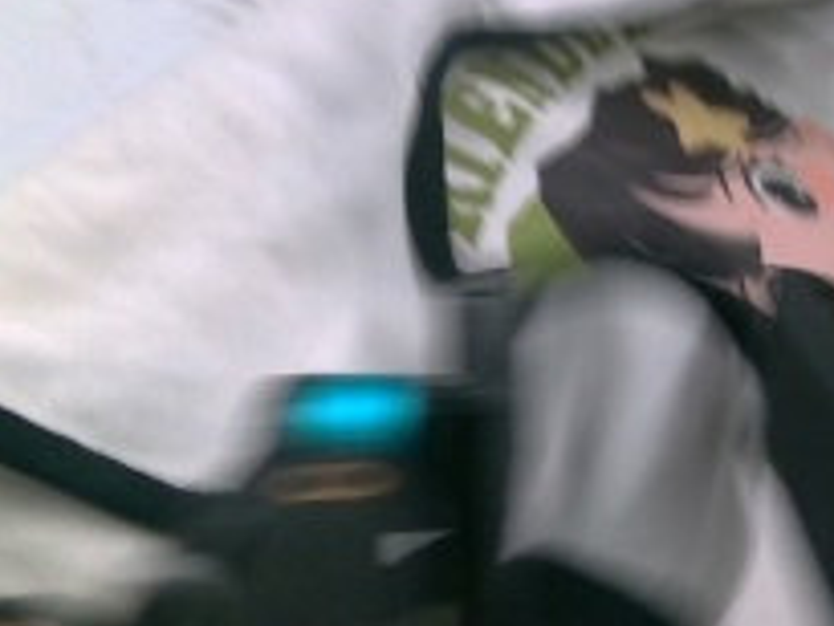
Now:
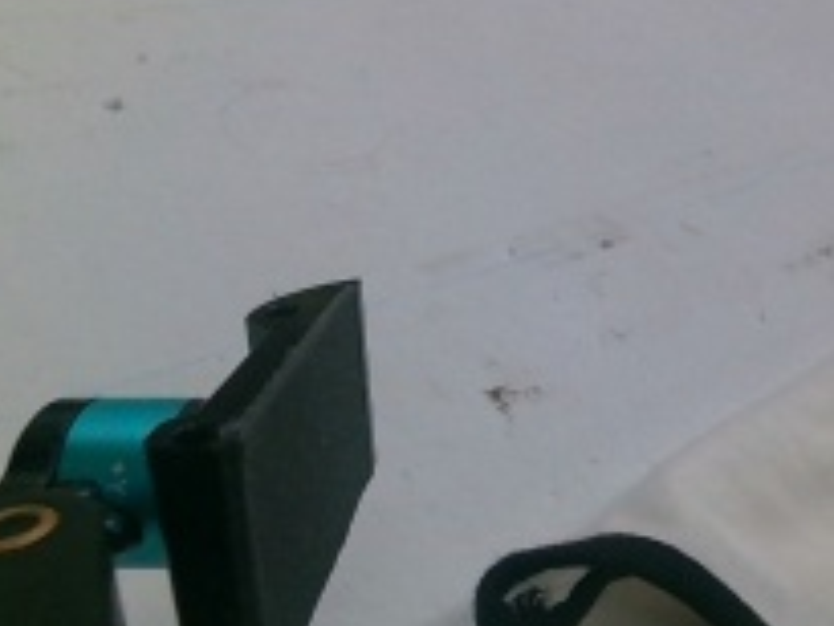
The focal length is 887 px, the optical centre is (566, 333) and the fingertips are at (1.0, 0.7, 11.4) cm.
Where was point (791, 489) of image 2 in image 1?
[64, 252]
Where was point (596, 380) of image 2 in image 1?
out of view
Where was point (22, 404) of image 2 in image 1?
out of view
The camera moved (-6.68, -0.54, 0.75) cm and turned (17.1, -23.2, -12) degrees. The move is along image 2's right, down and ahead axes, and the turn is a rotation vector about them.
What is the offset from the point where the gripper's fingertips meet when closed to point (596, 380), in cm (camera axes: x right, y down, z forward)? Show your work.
Match in image 1: out of view, so can't triangulate
Depth ≈ 21.1 cm
Right of the camera = (x - centre x) * depth / focal length = (596 - 566) * 21.1 / 887 = 0.7 cm
Down from the camera = (y - centre y) * depth / focal length = (380 - 333) * 21.1 / 887 = 1.1 cm
From the fingertips = (right, down, depth) - fingertips = (0.7, 1.1, 21.1) - (1.0, 0.7, 11.4) = (-0.3, 0.4, 9.7) cm
Between the fingers? no
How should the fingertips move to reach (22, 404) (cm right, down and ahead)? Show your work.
Match in image 1: out of view, so can't triangulate
Depth ≈ 16.8 cm
Right of the camera = (x - centre x) * depth / focal length = (22 - 566) * 16.8 / 887 = -10.3 cm
Down from the camera = (y - centre y) * depth / focal length = (404 - 333) * 16.8 / 887 = 1.3 cm
From the fingertips = (right, down, depth) - fingertips = (-10.3, 1.3, 16.8) - (1.0, 0.7, 11.4) = (-11.3, 0.6, 5.4) cm
Between the fingers? no
